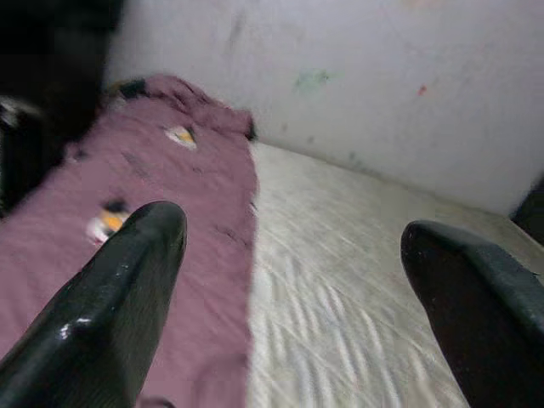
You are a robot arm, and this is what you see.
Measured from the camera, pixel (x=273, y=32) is 1178 mm away.
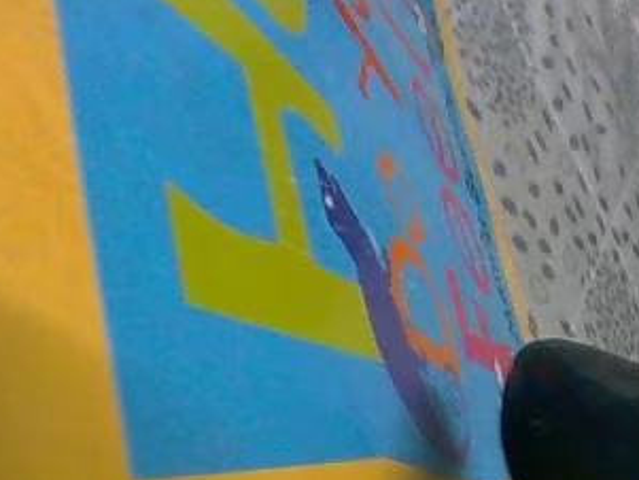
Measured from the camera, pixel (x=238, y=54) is 97 mm away.
